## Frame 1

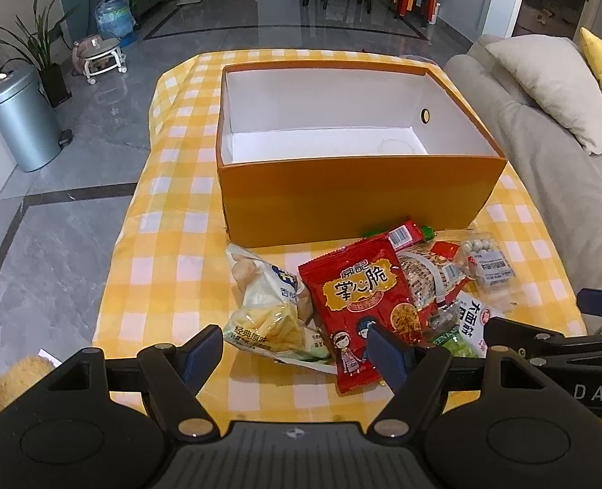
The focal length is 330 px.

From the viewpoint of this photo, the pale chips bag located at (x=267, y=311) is twenty-four centimetres away.
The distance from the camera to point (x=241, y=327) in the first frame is twenty-three centimetres.
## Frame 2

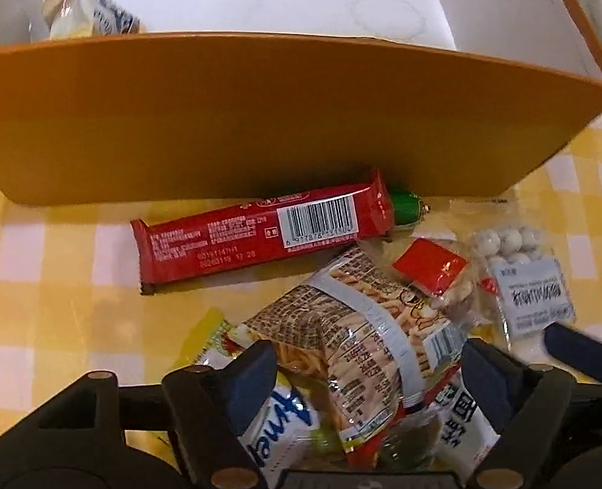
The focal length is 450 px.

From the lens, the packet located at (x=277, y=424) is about eighteen centimetres away.
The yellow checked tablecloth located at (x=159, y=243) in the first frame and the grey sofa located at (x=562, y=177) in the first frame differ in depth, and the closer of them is the yellow checked tablecloth.
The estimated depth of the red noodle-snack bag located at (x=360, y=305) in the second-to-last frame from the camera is twenty-seven centimetres.
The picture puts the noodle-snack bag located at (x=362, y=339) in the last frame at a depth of sixteen centimetres.
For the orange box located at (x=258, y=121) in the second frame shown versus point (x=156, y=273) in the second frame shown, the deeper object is point (x=156, y=273) in the second frame shown.
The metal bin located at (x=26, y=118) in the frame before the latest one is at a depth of eighty-six centimetres.
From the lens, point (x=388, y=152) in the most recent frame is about twenty centimetres away.
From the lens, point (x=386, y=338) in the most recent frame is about sixteen centimetres away.
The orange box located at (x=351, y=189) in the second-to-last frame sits thirty centimetres from the camera.
